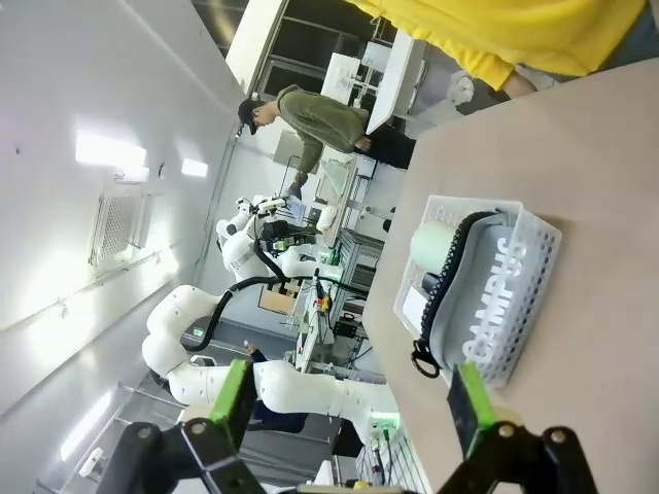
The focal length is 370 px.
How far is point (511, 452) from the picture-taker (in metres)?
0.083

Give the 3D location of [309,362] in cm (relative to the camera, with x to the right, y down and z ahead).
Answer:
(-14.8, 76.9, 257.0)

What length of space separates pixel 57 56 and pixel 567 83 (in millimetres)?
2211

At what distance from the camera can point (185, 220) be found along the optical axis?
4762mm

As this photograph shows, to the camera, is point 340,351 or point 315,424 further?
point 315,424

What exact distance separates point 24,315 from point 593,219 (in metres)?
2.566

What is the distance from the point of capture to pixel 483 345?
37.3 centimetres

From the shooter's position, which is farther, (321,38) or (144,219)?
(321,38)

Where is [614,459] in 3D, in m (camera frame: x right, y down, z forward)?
(0.228, 0.164, 0.199)

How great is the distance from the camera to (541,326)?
35.6 cm

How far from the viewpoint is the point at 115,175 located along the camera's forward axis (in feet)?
8.148

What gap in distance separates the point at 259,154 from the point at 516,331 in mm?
6129

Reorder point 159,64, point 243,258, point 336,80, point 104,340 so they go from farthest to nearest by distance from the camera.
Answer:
point 336,80 → point 104,340 → point 159,64 → point 243,258

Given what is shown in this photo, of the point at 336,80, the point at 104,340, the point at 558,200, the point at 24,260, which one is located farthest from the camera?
the point at 336,80

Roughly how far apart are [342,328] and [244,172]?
4296 millimetres

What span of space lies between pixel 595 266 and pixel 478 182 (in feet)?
1.090

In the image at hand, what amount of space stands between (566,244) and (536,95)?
0.254 metres

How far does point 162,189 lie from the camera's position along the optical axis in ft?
11.915

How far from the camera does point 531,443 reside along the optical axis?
84 mm

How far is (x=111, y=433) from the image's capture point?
2.982 m

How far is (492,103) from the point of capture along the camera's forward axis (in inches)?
71.21

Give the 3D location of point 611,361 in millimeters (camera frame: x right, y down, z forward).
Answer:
(241, 91, 243)
